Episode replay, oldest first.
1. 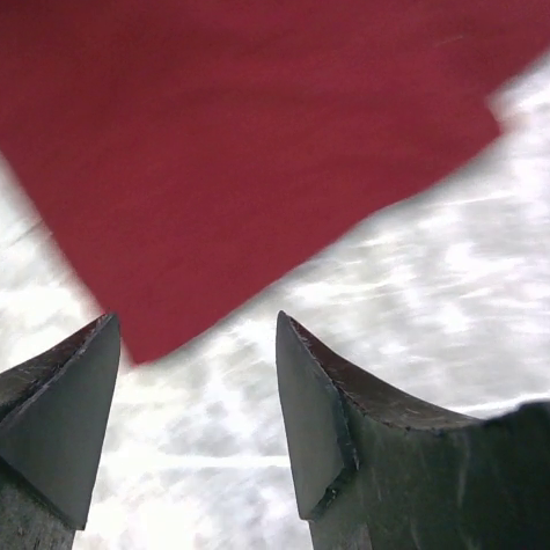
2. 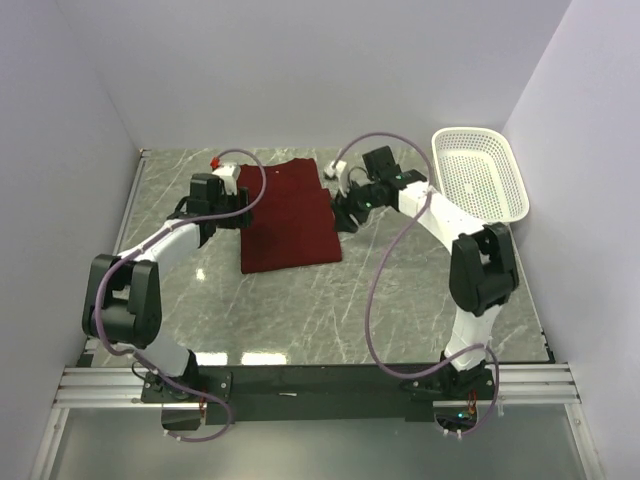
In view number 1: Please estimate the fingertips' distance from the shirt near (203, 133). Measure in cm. Distance is 14.2 cm.
